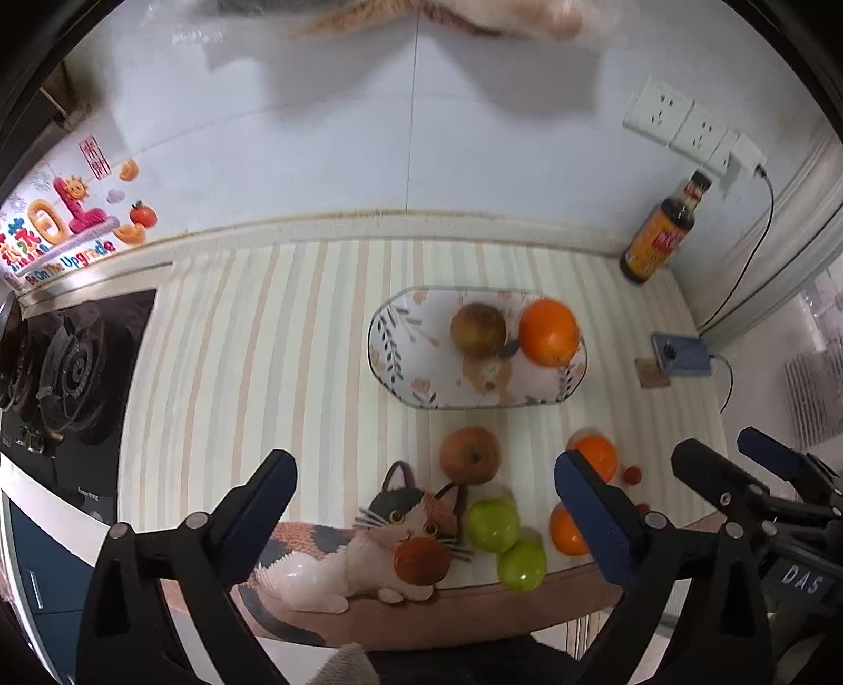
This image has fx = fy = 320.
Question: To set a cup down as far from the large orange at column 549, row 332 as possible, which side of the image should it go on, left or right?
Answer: left

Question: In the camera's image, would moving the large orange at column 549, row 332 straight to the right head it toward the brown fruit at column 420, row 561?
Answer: no

